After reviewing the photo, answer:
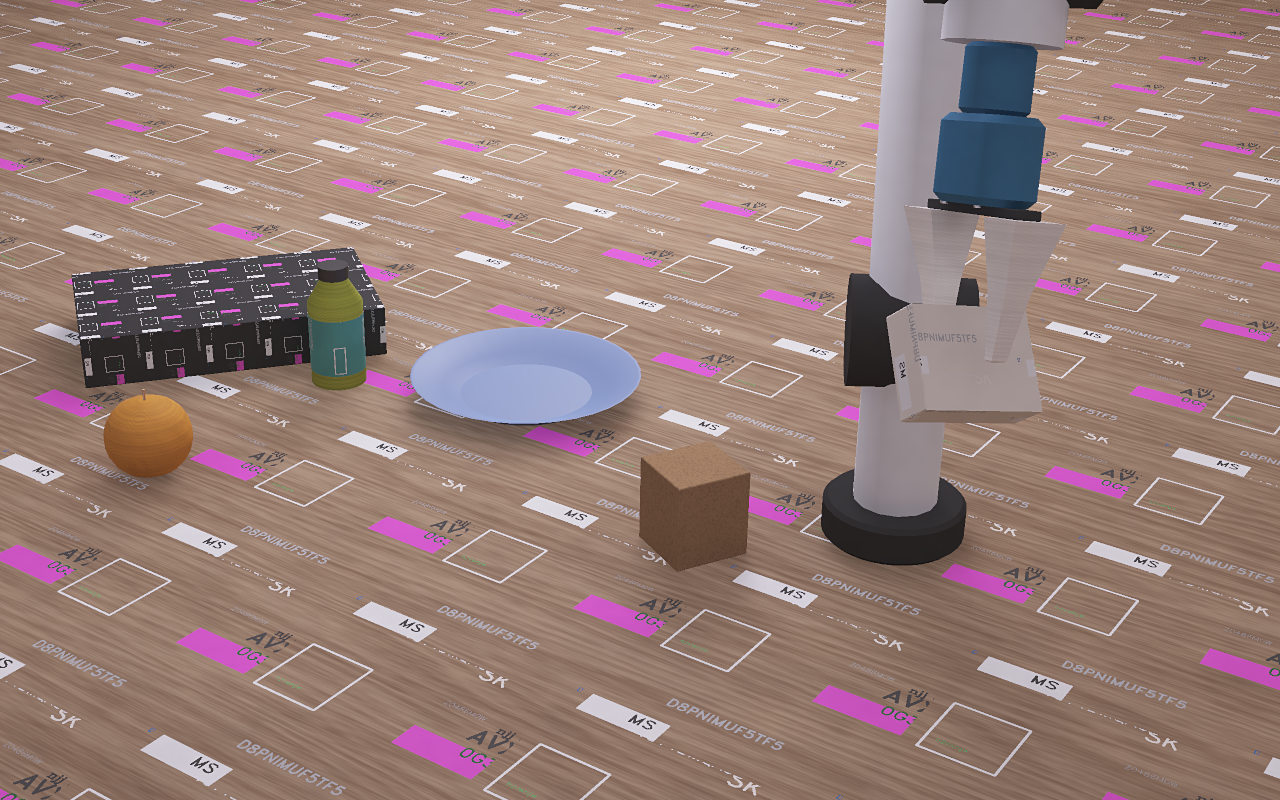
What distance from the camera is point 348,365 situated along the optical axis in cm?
179.7

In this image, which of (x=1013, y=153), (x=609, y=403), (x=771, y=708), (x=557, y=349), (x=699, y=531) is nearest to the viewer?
(x=1013, y=153)

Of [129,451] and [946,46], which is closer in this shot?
[946,46]

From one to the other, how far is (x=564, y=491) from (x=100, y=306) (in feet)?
1.863

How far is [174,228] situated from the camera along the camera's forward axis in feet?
7.264

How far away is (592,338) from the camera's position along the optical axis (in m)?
1.873

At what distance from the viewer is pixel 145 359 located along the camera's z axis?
180.4 cm

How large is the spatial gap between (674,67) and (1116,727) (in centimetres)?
182.1

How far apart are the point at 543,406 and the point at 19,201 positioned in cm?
90.8

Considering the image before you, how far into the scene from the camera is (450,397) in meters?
1.776

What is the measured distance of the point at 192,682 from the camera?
1343 millimetres

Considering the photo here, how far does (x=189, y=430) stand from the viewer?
5.321 ft

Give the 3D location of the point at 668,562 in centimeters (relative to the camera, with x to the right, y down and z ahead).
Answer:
(2.4, 13.6, 150.9)

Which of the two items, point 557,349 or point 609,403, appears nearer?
point 609,403

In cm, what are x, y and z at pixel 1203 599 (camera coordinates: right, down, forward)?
(46.3, 16.4, 147.5)

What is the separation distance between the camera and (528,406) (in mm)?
1770

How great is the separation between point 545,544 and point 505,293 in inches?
22.36
